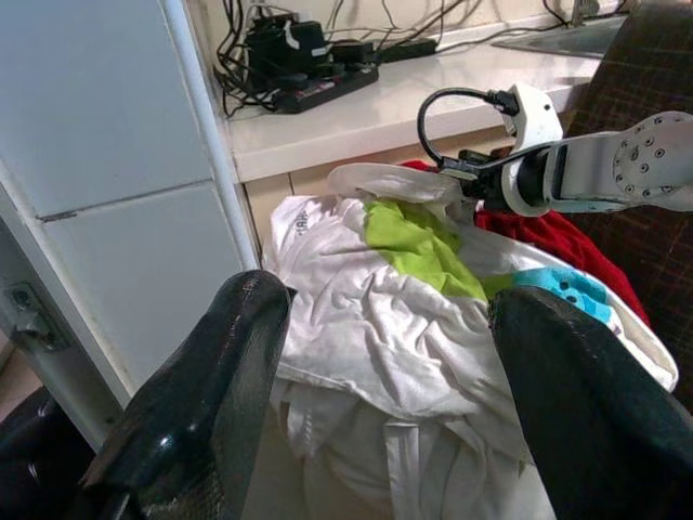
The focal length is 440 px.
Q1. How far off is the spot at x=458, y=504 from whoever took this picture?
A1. Roughly 30 centimeters from the viewpoint.

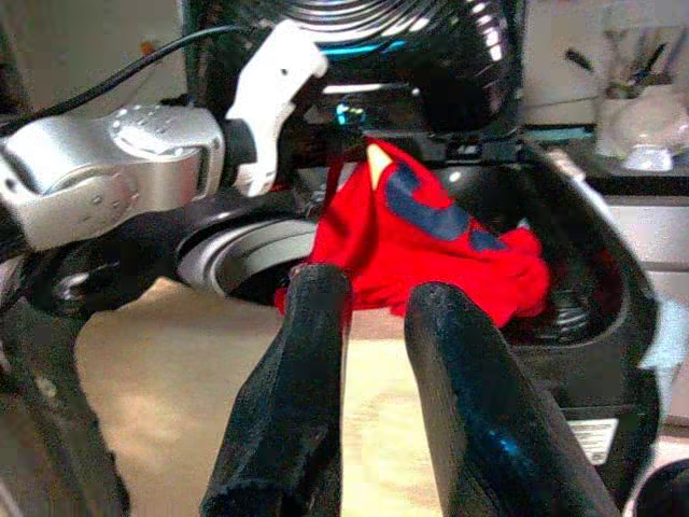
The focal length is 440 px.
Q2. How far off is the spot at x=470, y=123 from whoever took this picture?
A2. Roughly 59 centimeters from the viewpoint.

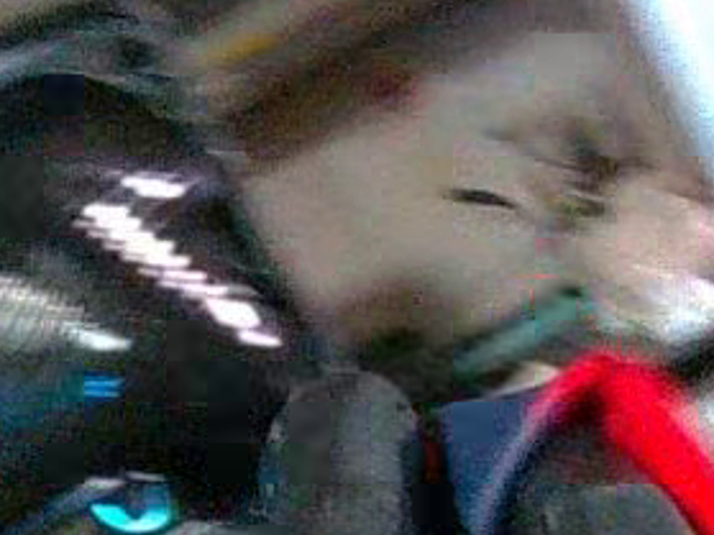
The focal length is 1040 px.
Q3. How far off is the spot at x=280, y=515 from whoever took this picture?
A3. Roughly 7 centimeters from the viewpoint.

